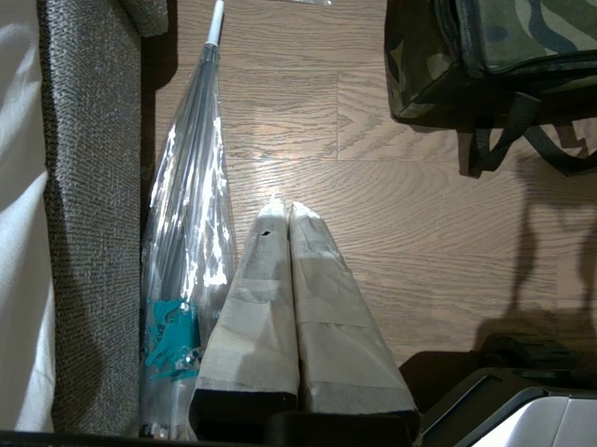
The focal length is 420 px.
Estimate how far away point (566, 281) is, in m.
0.583
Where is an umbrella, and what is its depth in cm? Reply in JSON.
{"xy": [187, 242], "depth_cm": 53.1}
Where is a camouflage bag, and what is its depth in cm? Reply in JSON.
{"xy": [520, 61], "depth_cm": 41.6}
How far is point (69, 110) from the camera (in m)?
0.295
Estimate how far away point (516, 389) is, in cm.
34.3
